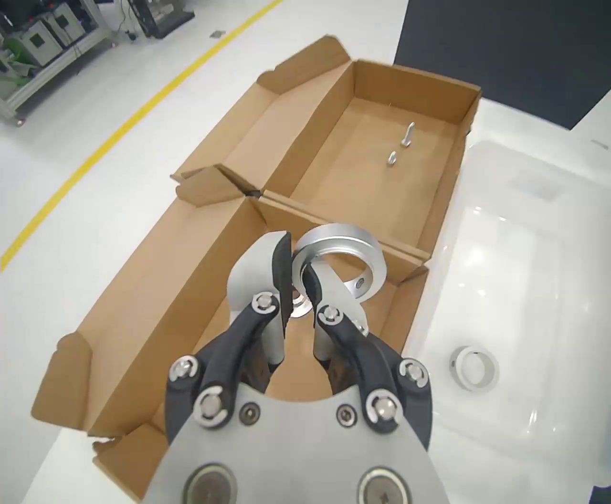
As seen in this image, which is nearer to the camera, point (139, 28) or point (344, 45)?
point (344, 45)

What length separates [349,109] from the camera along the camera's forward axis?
0.43 meters

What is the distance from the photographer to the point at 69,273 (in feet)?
3.72

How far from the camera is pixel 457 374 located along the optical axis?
243 millimetres

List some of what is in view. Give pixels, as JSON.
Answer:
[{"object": "big aluminium ring", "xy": [334, 233]}]

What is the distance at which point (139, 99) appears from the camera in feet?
5.25

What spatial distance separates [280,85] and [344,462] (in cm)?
62.0

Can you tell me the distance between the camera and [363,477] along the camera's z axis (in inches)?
1.90

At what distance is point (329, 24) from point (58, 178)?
2394 mm

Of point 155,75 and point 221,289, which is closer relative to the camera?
point 221,289

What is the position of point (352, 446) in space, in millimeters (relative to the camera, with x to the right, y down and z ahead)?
(13, 46, 53)

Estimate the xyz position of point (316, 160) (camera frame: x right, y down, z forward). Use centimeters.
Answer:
(3.2, -16.3, 39.0)

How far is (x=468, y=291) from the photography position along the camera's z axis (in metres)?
0.28

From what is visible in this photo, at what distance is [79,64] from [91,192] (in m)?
1.69

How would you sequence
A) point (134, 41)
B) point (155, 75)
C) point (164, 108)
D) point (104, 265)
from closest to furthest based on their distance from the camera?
1. point (104, 265)
2. point (164, 108)
3. point (155, 75)
4. point (134, 41)

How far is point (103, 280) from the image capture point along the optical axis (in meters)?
1.11

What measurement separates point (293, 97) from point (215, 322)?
0.44 metres

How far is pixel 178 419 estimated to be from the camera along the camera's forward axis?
0.06m
